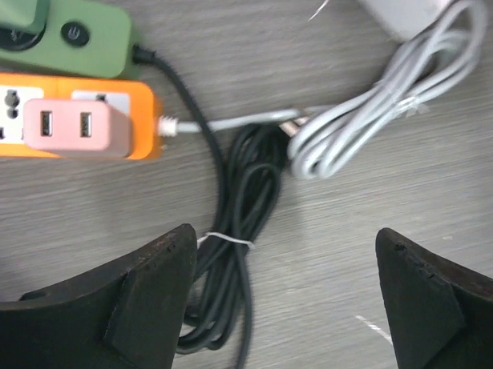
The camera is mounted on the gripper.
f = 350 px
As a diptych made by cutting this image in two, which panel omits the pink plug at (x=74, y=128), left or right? Right.
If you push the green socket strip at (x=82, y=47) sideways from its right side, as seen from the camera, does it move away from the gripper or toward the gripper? Away from the gripper.
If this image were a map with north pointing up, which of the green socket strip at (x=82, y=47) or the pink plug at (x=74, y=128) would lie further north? The green socket strip.
